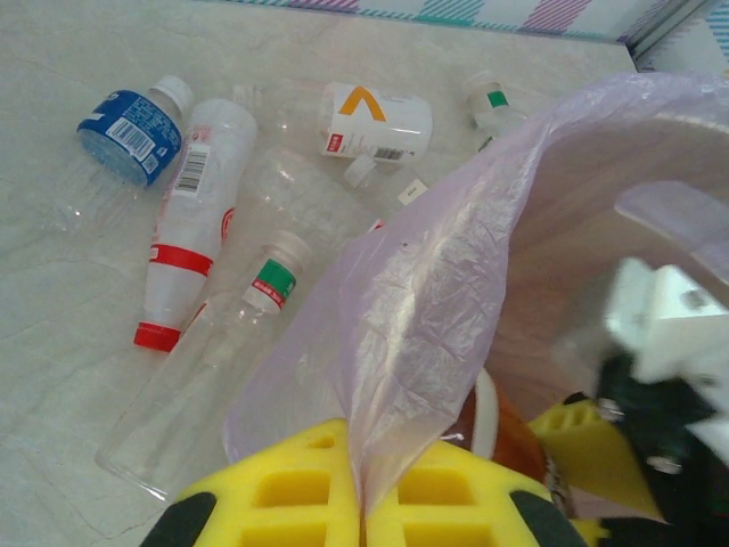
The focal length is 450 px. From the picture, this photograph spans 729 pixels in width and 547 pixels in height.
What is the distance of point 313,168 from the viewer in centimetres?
44.4

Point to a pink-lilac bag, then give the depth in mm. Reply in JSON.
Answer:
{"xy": [456, 274], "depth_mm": 78}

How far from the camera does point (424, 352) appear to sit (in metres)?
0.074

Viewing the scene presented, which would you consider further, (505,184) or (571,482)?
(571,482)

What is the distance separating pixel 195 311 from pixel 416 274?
320mm

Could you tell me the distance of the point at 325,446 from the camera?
0.260 feet

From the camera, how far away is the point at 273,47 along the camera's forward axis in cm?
47.4

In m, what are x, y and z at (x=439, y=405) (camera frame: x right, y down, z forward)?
(0.013, 0.021, 0.072)

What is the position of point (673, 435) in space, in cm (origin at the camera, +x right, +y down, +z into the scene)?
(8.2, 4.2, 11.5)

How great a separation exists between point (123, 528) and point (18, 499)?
0.223ft

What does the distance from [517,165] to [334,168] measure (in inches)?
14.87

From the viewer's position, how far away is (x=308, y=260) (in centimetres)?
37.8

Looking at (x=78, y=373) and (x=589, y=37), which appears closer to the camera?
(x=78, y=373)

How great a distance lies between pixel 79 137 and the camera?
1.231 feet

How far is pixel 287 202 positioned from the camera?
423 mm

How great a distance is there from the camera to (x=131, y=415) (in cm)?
32.6

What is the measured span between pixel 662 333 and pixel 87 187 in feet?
1.317

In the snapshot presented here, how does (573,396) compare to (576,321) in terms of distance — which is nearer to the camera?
(576,321)
